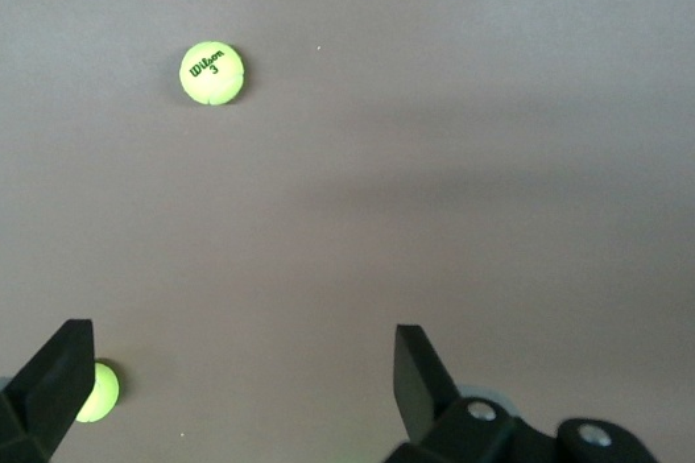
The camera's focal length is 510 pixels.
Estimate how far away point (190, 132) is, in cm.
60.5
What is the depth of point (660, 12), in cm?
57.9
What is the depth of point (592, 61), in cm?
59.0
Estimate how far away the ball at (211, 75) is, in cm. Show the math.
Real size ≈ 6.7 cm
Edge pixels: (211, 41), (211, 104)
Apparent size = 104 - 41 = 63 px
Depth = focal length × real size / apparent size = 510 × 6.7 / 63 = 54.2 cm
